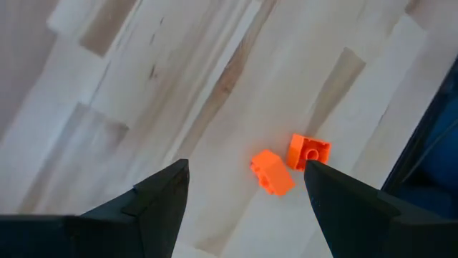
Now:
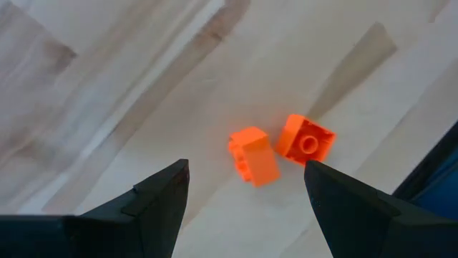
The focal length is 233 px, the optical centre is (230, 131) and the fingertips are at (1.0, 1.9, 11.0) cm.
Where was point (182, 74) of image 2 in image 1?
[206, 123]
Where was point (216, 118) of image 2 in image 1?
[237, 148]
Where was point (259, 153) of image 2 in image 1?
[275, 170]
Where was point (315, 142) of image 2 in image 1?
[316, 153]
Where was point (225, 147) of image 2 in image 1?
[248, 169]
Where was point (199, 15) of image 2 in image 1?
[210, 78]
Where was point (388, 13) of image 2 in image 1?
[353, 38]
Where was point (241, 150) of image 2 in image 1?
[261, 170]
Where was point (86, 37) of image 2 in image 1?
[134, 114]
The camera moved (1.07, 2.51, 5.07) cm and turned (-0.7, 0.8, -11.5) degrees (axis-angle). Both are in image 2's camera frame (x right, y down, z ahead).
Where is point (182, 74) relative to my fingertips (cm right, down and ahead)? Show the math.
Same point in image 1: (206, 123)
Lens distortion: small
Without the rotation = (206, 123) rotated by (0.7, -0.8, 11.5) degrees = (205, 115)
Disparity in y = 115 - 74 = 41 px
Pixels from centre = 115 - 131 = -16 px
Depth = (focal length * move down - pixels from centre * move ahead) / disparity = (233 * 2.51 - (-16) * 5.07) / 41 = (584.83 - (-81.12)) / 41 = 665.95 / 41 = 16.2 cm
Right of the camera = (x - centre x) * depth / focal length = (182 - 230) * 16.2 / 233 = -3.3 cm
Down from the camera = (y - centre y) * depth / focal length = (74 - 131) * 16.2 / 233 = -4.0 cm
From the fingertips = (right, down, depth) - fingertips = (-3.3, -4.0, 16.2) - (1.0, 1.9, 11.0) = (-4.3, -5.9, 5.2) cm
If I closed now, would that point be between the fingertips? no
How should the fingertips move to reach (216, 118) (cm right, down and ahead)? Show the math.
Same point in image 1: (237, 148)
Lens distortion: small
Without the rotation = (237, 148) rotated by (0.7, -0.8, 11.5) degrees = (231, 146)
Disparity in y = 146 - 118 = 28 px
Pixels from centre = 146 - 131 = 15 px
Depth = (focal length * move down - pixels from centre * move ahead) / disparity = (233 * 2.51 - 15 * 5.07) / 28 = (584.83 - 76.05) / 28 = 508.78 / 28 = 18.2 cm
Right of the camera = (x - centre x) * depth / focal length = (216 - 230) * 18.2 / 233 = -1.1 cm
Down from the camera = (y - centre y) * depth / focal length = (118 - 131) * 18.2 / 233 = -1.0 cm
From the fingertips = (right, down, depth) - fingertips = (-1.1, -1.0, 18.2) - (1.0, 1.9, 11.0) = (-2.1, -2.9, 7.2) cm
If I closed now, would that point be between the fingertips? no
